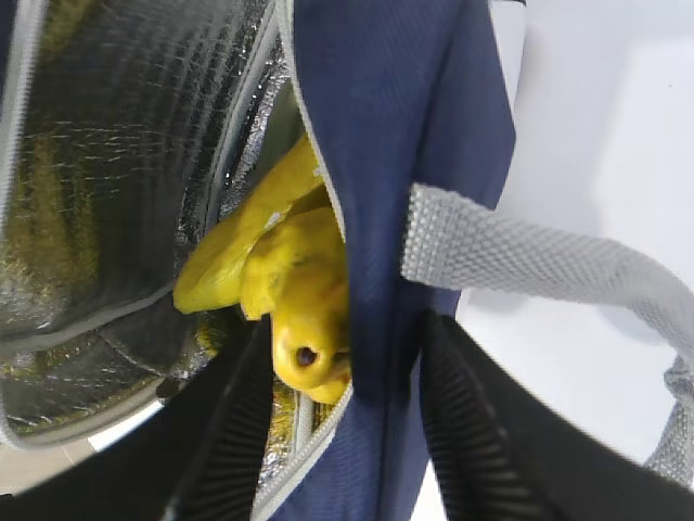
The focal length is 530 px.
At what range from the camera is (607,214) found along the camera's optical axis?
257 millimetres

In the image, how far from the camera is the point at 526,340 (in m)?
0.273

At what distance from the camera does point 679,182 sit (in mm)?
243

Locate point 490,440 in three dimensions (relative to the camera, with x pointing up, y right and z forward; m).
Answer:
(-0.027, 0.019, 0.074)

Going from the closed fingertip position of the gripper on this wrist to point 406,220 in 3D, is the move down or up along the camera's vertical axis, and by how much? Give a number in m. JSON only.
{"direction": "up", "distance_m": 0.030}

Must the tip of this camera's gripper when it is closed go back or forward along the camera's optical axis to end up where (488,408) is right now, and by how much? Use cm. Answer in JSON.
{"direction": "back", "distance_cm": 4.0}

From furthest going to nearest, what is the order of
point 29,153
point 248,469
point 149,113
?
point 149,113
point 29,153
point 248,469

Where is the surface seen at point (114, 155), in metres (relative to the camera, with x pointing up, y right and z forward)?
(0.037, -0.103, 0.236)

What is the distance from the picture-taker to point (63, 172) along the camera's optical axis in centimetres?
21.4

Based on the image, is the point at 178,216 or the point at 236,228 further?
the point at 178,216

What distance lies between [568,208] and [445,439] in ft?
0.646

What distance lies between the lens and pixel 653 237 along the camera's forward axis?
0.809 feet

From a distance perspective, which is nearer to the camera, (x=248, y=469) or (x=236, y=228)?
(x=248, y=469)

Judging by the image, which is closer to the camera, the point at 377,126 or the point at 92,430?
the point at 377,126

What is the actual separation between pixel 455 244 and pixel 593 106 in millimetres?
198

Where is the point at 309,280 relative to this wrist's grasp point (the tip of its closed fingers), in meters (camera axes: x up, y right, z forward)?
(0.013, -0.012, 0.048)

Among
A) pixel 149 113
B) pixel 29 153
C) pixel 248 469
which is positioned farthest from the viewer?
pixel 149 113

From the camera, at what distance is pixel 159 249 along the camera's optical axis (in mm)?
273

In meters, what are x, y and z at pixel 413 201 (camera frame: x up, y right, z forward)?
(0.008, 0.013, 0.107)

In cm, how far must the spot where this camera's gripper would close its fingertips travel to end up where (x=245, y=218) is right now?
10.9

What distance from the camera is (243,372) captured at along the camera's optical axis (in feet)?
0.304

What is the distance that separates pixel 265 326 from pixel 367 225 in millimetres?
30

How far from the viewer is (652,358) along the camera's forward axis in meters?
0.244

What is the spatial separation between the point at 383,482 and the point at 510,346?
172 millimetres

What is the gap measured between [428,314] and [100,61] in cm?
17.1

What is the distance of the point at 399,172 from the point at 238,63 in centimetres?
19.1

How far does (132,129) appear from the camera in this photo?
0.240 m
